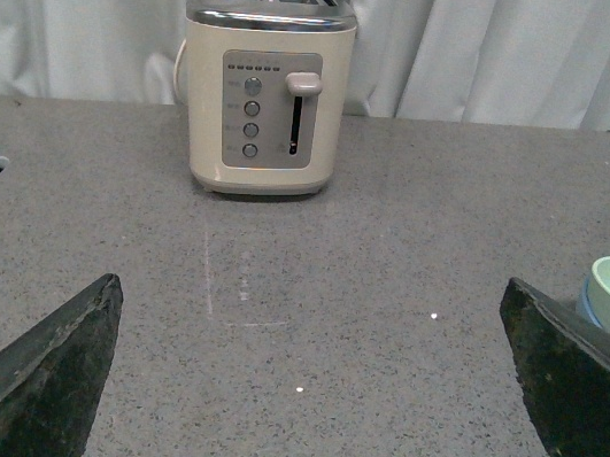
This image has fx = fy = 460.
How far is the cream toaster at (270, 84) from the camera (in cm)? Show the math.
True size ≈ 14.5 cm
Edge pixels: (187, 82), (345, 86)
Size in pixels = √((345 − 187)² + (86 − 82)²) = 158 px
Distance = focal length × true size / size in pixels = 460 × 14.5 / 158 = 42.2 cm
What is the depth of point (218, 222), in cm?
45.4
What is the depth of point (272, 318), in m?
0.35
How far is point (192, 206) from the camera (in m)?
0.47
